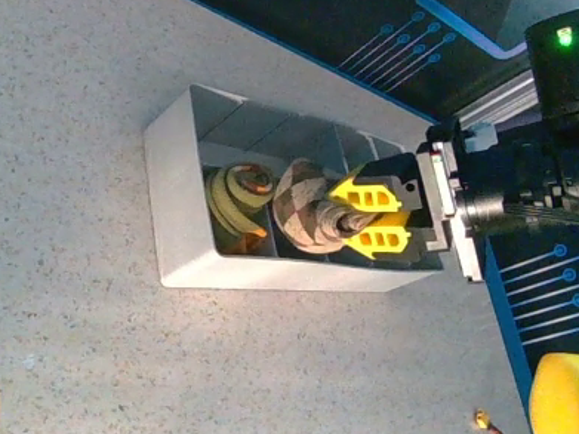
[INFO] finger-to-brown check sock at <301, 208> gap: 34.7 cm.
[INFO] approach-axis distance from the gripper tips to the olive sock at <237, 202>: 31.5 cm.
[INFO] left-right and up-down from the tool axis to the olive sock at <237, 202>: Left 1.9 cm; down 14.7 cm.
